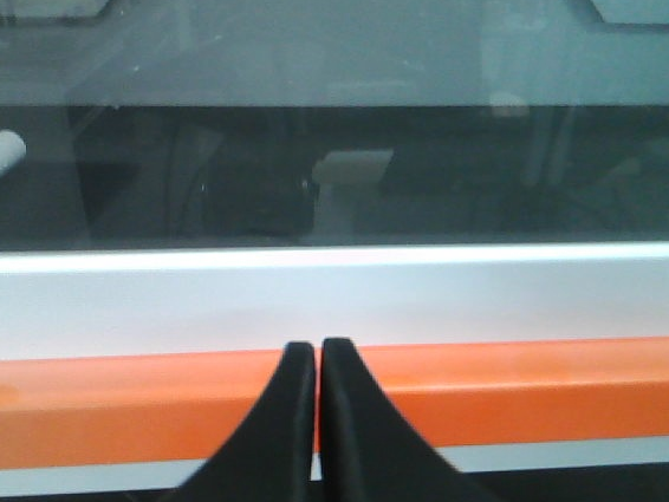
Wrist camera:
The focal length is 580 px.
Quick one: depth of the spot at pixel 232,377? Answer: 187 mm
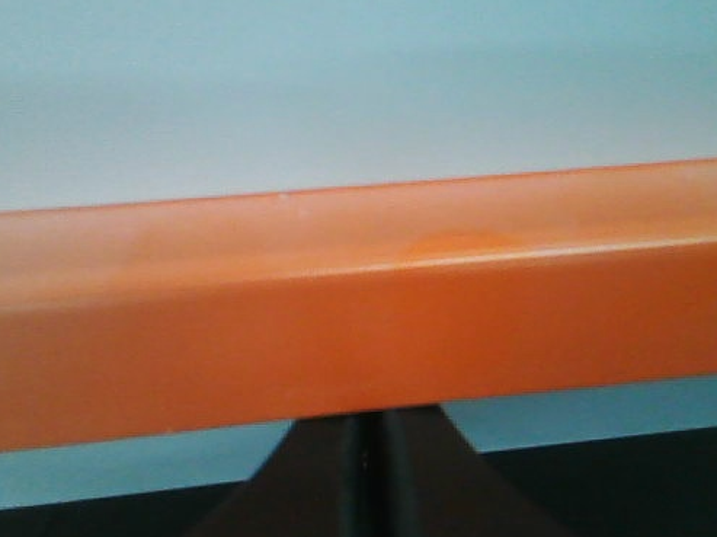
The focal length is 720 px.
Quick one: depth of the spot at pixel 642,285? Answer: 90 mm
